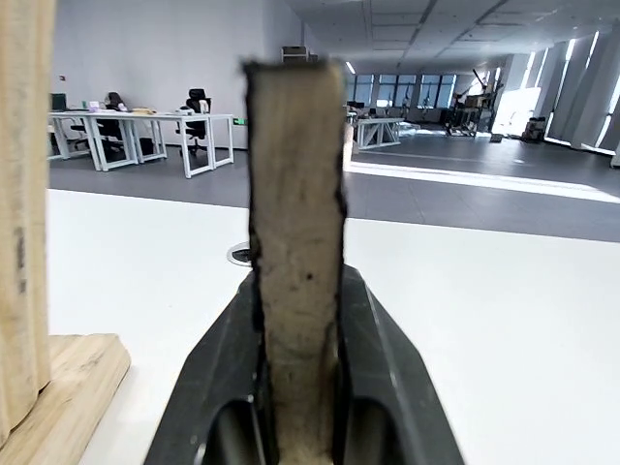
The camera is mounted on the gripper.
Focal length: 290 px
Input: Tell me: the surface at [202, 342] or the surface at [211, 269], which is nearer the camera?
Output: surface at [202, 342]
Input: Tell me how far into the scene the surface at [338, 167] sits, measured from the camera. In inches, please.
Output: 1.9
Input: Depth-wise, the surface at [495, 318] or the surface at [15, 178]: which comes first?
Output: surface at [15, 178]
Input: please estimate depth for the surface at [223, 272]
In inches, please.
Output: 10.4
Input: Range to the surface at [128, 394] in inches?
Output: 6.1
Input: How far apart, point to point, are the surface at [128, 394] and the surface at [495, 318] in inches?
Output: 9.5
